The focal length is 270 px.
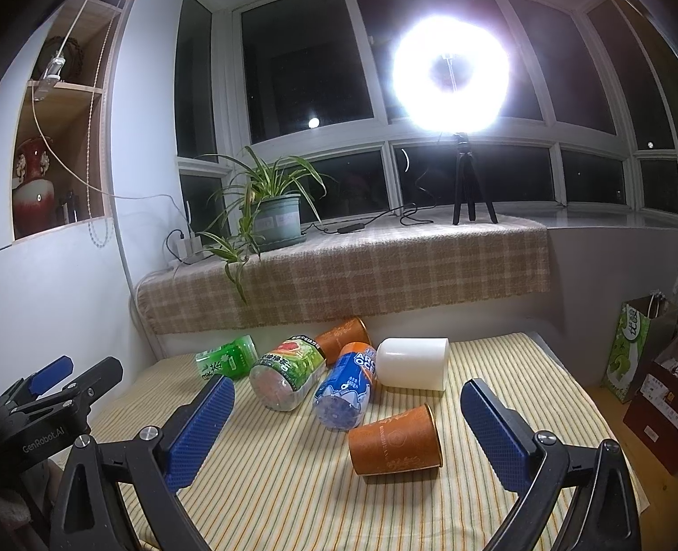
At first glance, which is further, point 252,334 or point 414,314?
point 252,334

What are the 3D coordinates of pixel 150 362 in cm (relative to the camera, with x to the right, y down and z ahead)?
(-51.8, 22.6, 59.2)

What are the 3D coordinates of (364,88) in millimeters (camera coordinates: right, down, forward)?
(111, -880, 1066)

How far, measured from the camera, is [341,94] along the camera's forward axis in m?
1.090

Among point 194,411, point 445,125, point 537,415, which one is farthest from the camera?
point 445,125

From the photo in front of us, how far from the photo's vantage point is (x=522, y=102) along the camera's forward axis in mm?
977

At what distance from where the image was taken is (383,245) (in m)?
0.467

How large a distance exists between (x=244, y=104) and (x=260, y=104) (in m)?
0.079

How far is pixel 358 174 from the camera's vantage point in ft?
3.958

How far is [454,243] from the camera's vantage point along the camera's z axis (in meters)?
0.448

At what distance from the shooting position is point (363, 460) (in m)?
0.215

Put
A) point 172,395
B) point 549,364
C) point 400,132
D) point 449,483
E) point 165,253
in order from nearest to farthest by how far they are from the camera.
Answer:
point 449,483 → point 549,364 → point 172,395 → point 165,253 → point 400,132

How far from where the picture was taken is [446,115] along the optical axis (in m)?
0.483

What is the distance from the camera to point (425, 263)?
0.464 m

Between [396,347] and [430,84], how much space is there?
56.1cm

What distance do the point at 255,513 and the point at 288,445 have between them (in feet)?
0.357

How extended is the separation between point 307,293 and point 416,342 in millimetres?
227

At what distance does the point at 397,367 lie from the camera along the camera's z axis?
35.3 centimetres

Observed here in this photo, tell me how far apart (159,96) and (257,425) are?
1024mm

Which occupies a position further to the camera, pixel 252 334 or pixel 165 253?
pixel 165 253

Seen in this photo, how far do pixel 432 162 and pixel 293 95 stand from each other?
0.741 metres

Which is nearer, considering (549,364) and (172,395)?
(549,364)

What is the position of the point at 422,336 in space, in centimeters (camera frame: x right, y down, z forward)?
(16.2, 11.6, 50.3)
